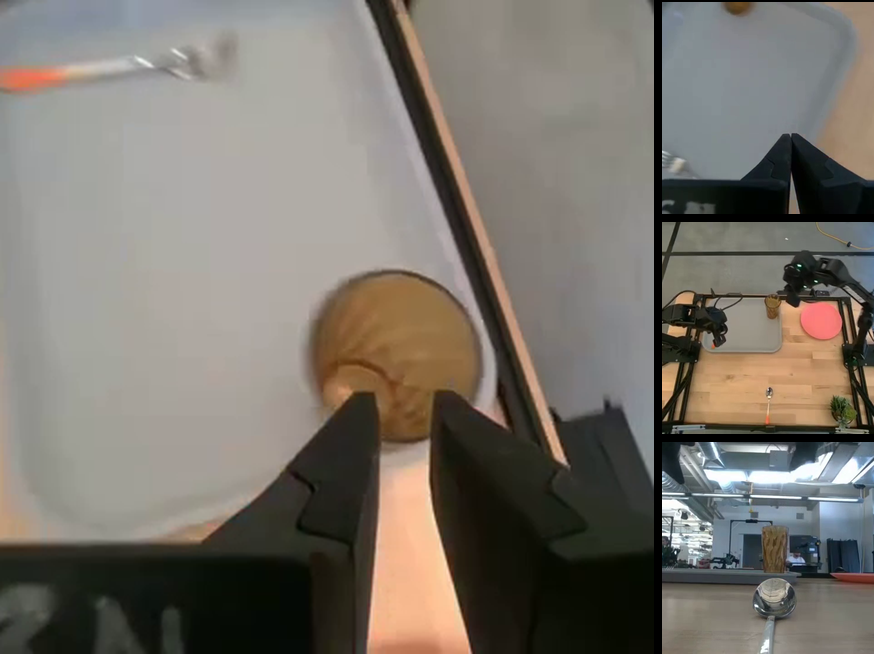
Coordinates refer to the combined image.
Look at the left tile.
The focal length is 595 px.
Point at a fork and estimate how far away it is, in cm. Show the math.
Location: (120, 67)
Opposite edges: (1, 90), (234, 52)
Size in pixels = √((234 - 1)² + (90 - 52)²) = 236 px
Actual size ≈ 20.1 cm
Depth = focal length · actual size / size in pixels = 595 · 20.1 / 236 = 50.7 cm
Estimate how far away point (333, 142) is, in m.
0.519
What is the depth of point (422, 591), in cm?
42.0
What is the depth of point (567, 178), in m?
1.501
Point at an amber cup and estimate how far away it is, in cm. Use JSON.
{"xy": [391, 336], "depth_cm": 32.8}
